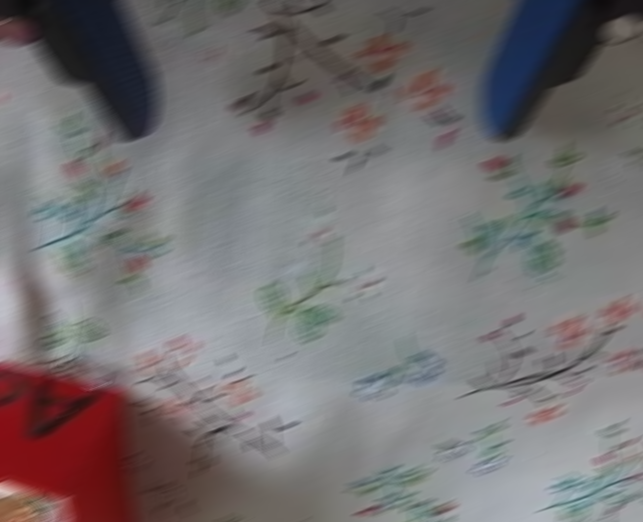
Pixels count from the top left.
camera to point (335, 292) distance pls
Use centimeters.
14.5 cm
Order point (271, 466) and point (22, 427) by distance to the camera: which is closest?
point (22, 427)
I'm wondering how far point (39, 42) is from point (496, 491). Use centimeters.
19.9 cm
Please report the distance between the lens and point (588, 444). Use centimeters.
16.1 cm
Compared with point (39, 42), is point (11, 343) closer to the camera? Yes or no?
no
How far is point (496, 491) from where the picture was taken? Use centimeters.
17.1 cm
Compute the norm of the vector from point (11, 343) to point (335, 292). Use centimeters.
12.3 cm
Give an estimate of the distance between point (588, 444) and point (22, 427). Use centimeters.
19.9 cm
